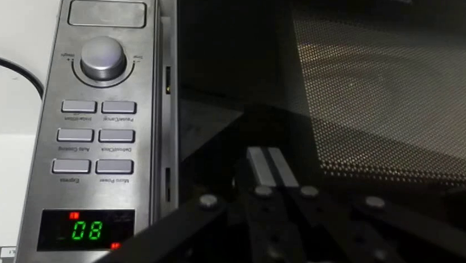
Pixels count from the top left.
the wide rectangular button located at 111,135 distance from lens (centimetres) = 25
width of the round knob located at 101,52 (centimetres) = 3
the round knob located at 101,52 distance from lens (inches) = 11
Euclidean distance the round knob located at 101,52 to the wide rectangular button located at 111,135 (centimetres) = 6
